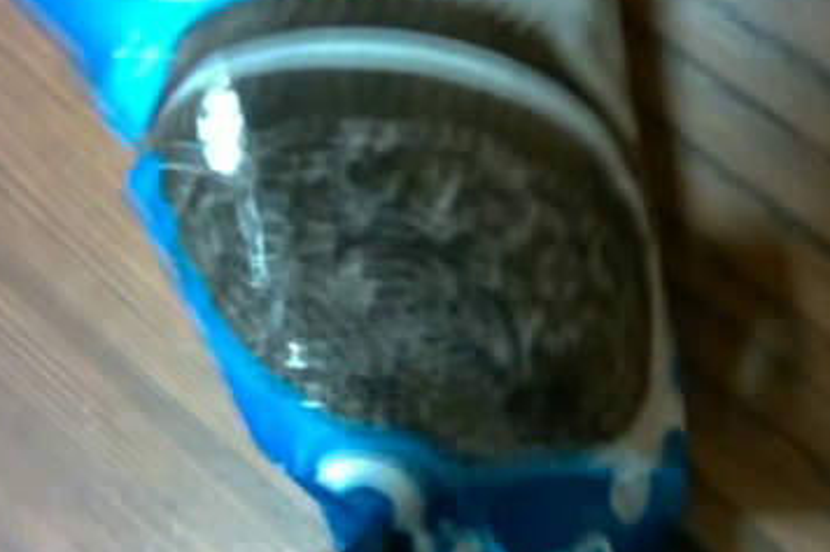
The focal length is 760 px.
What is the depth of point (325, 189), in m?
0.069
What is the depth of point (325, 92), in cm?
6.7
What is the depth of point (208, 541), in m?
0.158
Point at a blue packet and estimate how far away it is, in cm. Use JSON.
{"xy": [336, 31], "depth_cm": 6.7}
